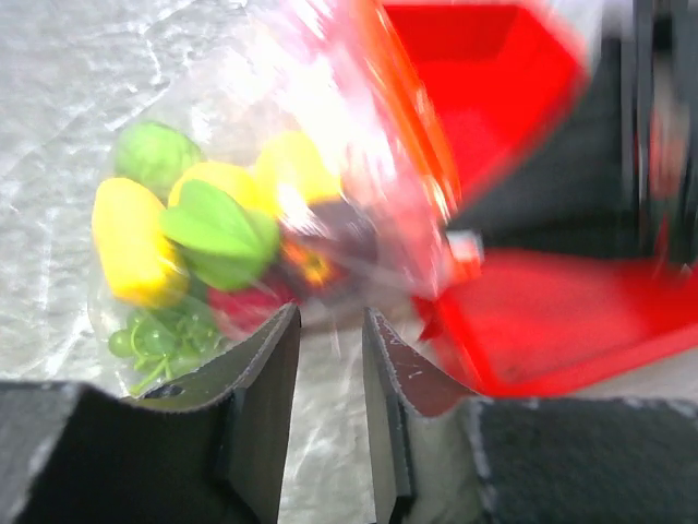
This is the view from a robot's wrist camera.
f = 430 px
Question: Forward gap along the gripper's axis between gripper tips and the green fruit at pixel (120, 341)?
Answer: 6.6 cm

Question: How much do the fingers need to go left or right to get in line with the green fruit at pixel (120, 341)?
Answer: left 15.6 cm

